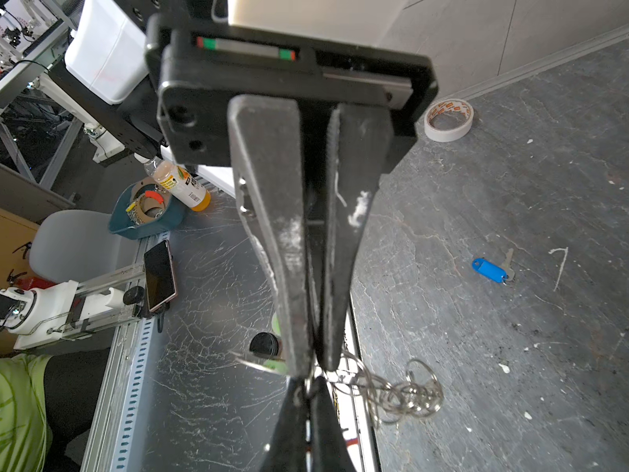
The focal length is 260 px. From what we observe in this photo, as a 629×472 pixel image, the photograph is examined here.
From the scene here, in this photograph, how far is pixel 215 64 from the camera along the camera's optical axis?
0.245ft

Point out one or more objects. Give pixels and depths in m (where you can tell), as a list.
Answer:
- small silver key (508, 259): 0.422 m
- ring chain (402, 395)
- tape roll (447, 120): 0.568 m

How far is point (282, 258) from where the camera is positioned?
7.8cm

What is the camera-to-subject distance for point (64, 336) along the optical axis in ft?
2.162

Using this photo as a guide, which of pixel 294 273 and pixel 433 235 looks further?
pixel 433 235

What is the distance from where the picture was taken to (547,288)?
389mm

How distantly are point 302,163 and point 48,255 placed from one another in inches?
44.62

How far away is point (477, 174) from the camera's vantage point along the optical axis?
0.501 metres

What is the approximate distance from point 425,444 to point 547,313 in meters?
0.240

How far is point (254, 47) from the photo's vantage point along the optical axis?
8.1cm

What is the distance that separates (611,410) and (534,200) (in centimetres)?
27.9

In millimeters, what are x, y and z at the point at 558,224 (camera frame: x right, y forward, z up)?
(381, 420, 17)

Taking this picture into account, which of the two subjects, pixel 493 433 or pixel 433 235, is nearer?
pixel 493 433

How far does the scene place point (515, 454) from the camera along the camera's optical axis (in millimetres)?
329

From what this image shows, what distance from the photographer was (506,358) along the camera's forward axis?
37.1cm

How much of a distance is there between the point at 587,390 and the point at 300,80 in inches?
18.81

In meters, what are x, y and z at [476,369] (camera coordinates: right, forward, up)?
(0.228, 0.377, -0.176)

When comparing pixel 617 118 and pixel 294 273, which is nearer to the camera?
pixel 294 273
